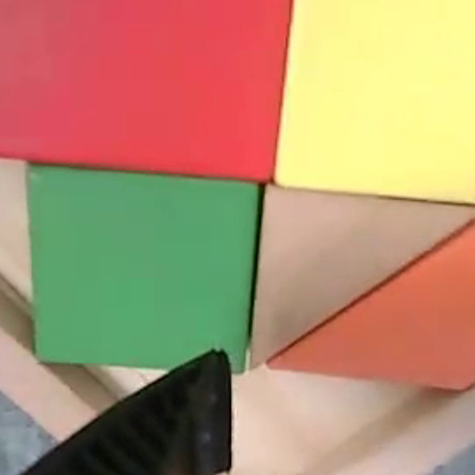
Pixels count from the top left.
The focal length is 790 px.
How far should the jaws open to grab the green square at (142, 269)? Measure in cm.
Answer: 3.9 centimeters
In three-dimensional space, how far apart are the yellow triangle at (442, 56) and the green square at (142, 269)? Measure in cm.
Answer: 6.0 centimeters
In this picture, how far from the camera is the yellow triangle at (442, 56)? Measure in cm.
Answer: 12.3 centimeters
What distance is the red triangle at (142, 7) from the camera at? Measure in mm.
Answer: 120 millimeters
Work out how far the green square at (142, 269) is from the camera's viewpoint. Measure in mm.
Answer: 138 millimeters
